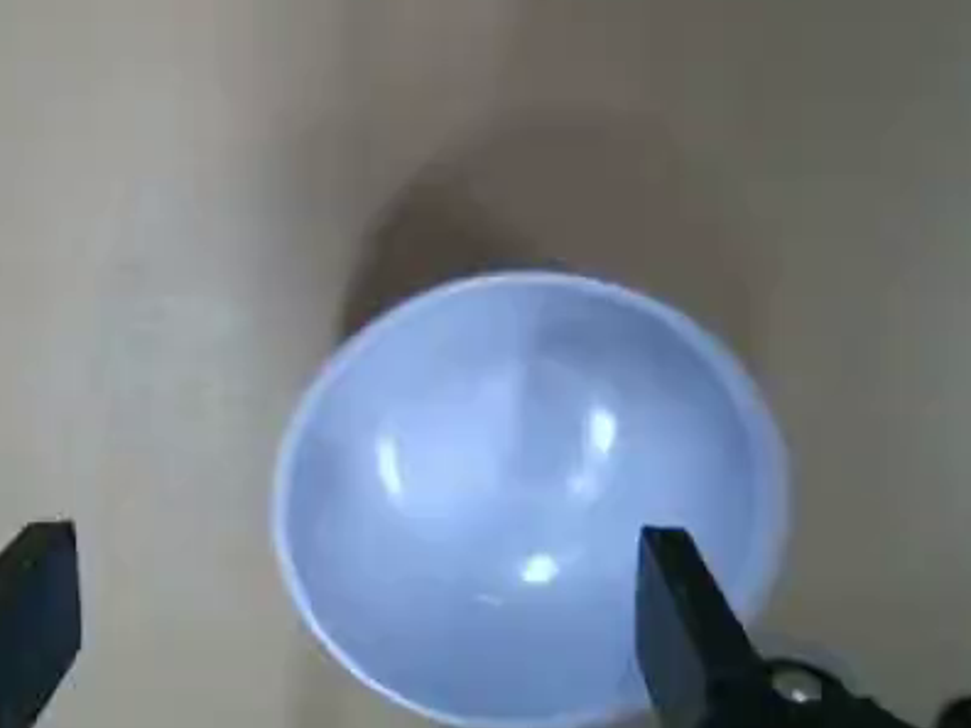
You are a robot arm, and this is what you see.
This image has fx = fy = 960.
The off-center distance of the bowl located at column 484, row 452 from the gripper centerline is 2.8 centimetres right.
Counting only the direction the gripper points, the bowl located at column 484, row 452 is ahead of the jaw tips by 13.2 centimetres.
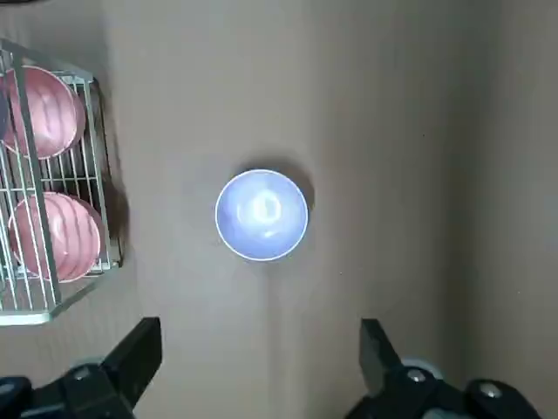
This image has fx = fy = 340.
The off-center distance of the bowl located at column 260, row 209 from the gripper centerline is 3.0 centimetres left.
Counting only the direction the gripper points, the bowl located at column 260, row 209 is ahead of the jaw tips by 38.3 centimetres.
